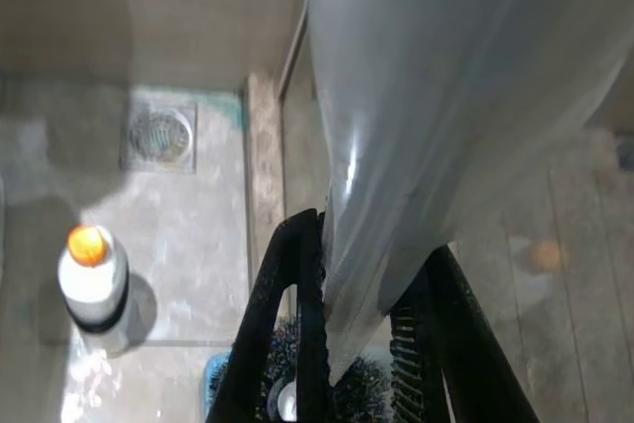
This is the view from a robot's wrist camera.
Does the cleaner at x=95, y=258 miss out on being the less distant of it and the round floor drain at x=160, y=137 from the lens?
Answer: no
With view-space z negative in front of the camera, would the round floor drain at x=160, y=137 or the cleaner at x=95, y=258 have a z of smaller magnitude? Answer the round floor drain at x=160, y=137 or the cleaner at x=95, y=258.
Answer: the cleaner
